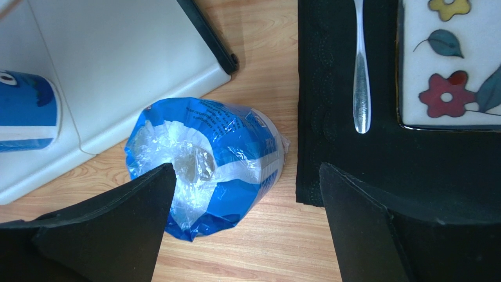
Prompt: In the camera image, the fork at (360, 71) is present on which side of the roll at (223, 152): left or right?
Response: right

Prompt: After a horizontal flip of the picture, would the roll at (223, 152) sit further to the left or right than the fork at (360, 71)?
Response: right

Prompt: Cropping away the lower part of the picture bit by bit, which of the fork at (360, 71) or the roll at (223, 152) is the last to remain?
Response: the fork

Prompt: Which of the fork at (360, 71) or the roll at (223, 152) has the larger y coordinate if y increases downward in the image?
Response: the roll

